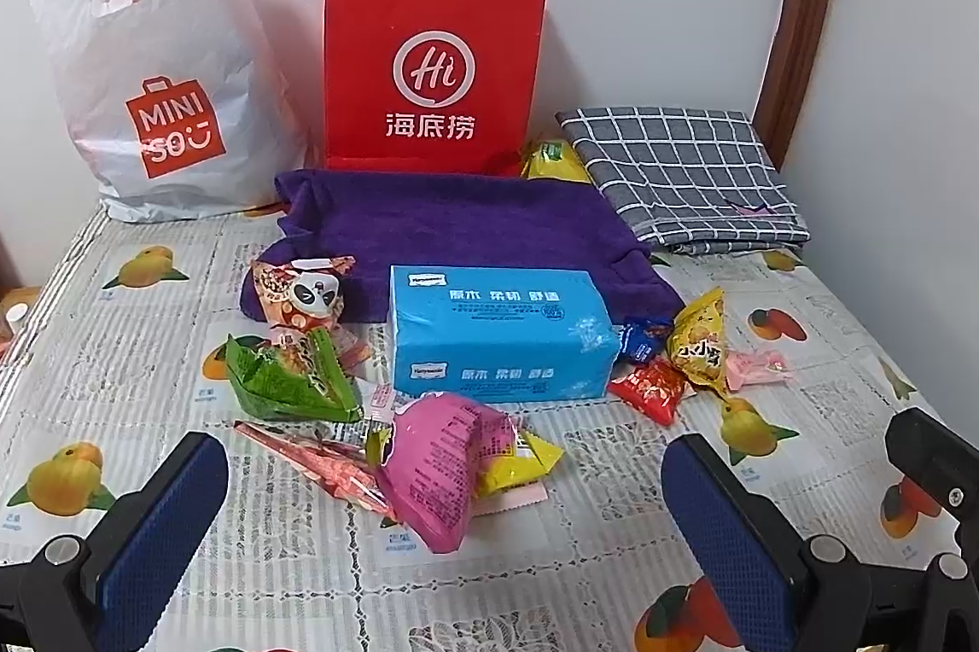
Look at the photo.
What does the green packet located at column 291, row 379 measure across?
4.7 cm
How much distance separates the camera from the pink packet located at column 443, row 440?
25.3 cm
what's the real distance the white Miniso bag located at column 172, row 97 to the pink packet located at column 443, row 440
41.2 cm
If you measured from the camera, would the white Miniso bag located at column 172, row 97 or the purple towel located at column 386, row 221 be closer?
the white Miniso bag
